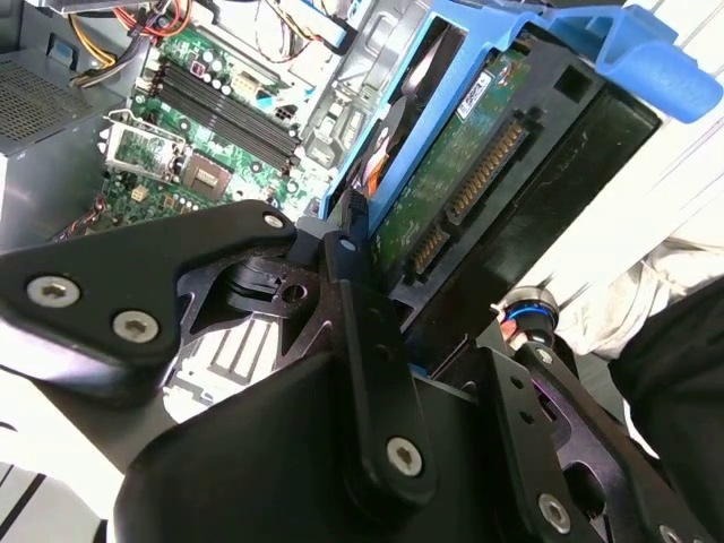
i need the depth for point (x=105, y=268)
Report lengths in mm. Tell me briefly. Roughly 73 mm from the viewpoint.
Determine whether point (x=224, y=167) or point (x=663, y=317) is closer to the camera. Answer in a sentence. It's point (x=224, y=167).
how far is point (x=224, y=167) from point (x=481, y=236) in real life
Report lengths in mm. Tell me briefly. About 377 mm.
